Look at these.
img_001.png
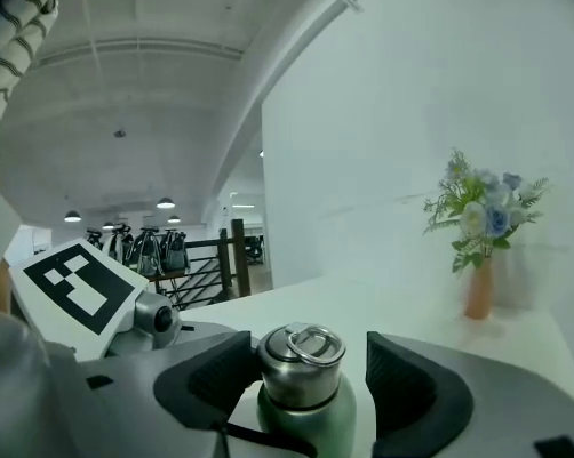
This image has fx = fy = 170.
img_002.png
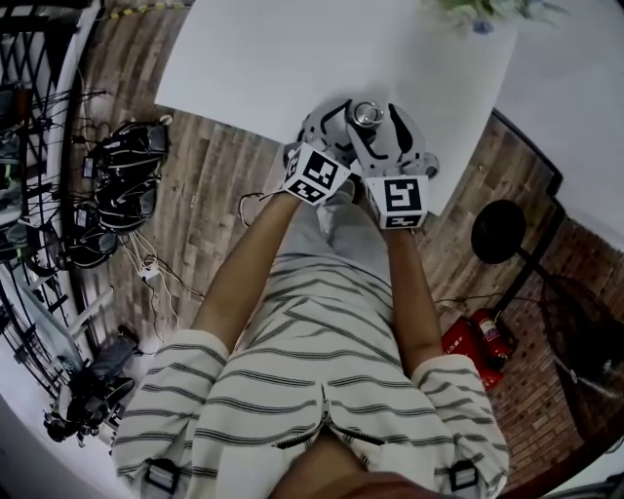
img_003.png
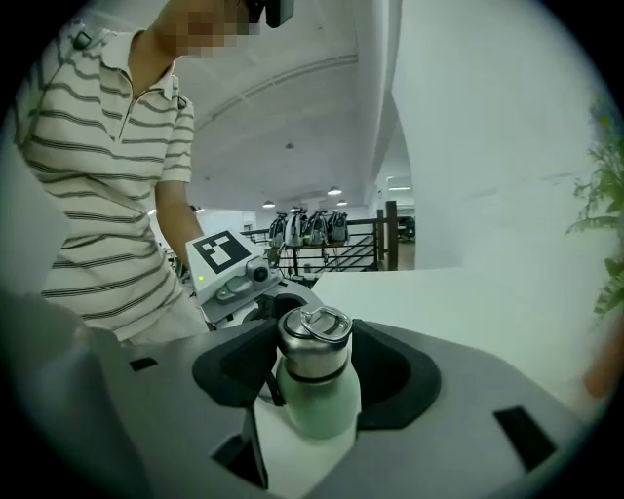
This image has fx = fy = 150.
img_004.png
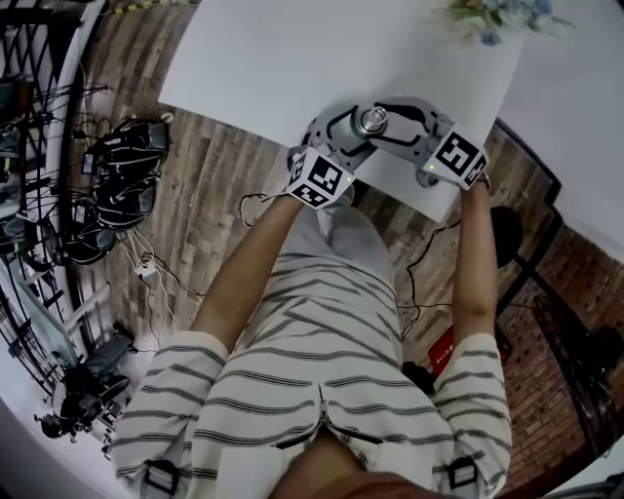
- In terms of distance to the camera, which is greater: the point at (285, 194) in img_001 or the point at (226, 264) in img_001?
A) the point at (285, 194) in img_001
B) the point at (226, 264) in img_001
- B
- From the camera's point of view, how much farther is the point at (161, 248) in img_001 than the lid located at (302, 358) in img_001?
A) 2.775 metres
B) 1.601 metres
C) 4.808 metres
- B
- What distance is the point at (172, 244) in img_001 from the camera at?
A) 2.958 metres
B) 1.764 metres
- B
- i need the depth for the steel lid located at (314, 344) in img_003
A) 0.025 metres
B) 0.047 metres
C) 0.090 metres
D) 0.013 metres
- C
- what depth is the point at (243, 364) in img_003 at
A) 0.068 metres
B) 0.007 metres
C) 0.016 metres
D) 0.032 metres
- A
